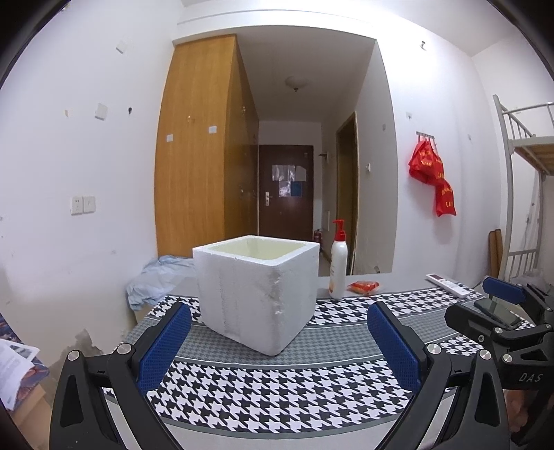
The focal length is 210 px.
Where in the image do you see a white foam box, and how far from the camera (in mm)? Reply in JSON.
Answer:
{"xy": [257, 294], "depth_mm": 298}

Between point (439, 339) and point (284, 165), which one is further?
point (284, 165)

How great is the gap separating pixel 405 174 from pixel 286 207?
2.794 metres

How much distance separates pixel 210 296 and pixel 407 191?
60.70 inches

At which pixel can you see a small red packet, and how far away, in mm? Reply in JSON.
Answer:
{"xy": [363, 286], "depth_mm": 539}

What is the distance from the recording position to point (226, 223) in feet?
5.212

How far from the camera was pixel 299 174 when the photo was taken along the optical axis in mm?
3895

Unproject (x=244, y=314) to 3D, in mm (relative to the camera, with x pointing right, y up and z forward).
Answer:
(-53, -116, 316)

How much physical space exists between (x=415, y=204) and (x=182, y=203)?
1.769 m

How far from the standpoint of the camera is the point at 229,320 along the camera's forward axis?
0.339 meters

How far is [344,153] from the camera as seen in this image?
2724mm

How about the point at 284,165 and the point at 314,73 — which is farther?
the point at 284,165

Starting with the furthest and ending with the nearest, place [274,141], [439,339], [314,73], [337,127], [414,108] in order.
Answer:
1. [274,141]
2. [337,127]
3. [314,73]
4. [414,108]
5. [439,339]

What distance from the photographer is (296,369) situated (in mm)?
280

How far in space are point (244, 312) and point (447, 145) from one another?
200.6 centimetres

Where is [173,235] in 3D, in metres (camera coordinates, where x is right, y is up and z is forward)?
(-0.817, 0.036, 1.523)

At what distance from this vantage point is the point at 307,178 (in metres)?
3.909

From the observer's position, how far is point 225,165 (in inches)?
57.02

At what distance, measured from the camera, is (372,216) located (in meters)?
1.828

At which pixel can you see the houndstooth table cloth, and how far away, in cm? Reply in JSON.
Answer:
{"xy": [277, 388], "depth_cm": 24.3}

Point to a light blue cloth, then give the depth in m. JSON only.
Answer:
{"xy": [157, 280], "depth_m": 1.173}
